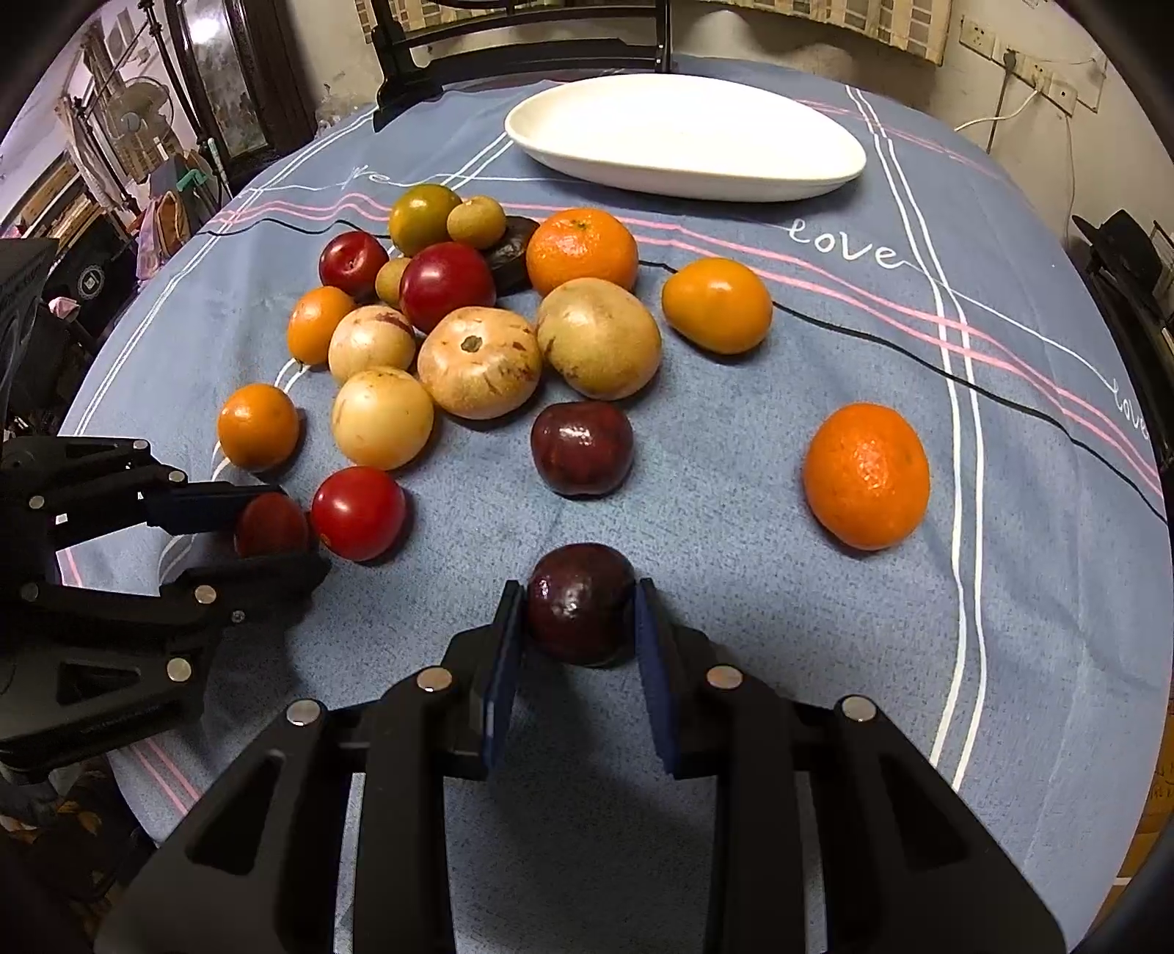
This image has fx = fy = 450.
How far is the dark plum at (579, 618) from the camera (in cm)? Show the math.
Physical size ~ 3.2 cm
Opposite edges: (578, 665), (583, 543)
Size in pixels = sqrt((583 - 578)**2 + (665 - 543)**2) = 122 px
Distance from the camera = focal length * physical size / size in pixels = 450 * 3.2 / 122 = 11.8 cm
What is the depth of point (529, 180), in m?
0.250
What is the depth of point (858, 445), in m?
0.110
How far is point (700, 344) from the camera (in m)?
0.161
